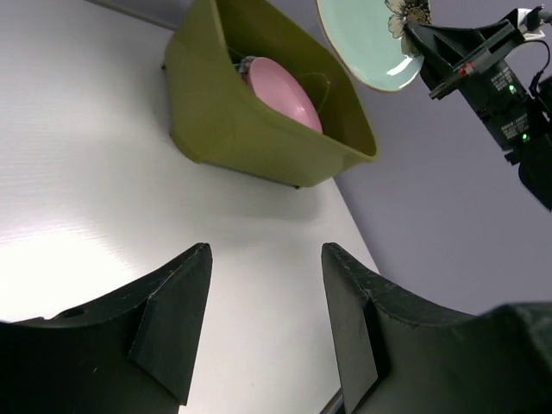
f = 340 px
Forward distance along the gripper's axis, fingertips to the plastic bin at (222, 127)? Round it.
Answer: 29 cm
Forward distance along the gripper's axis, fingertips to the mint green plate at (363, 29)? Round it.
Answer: 32 cm
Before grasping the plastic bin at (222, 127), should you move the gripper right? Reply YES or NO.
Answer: NO
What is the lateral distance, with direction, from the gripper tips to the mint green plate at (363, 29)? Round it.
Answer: right 10 cm
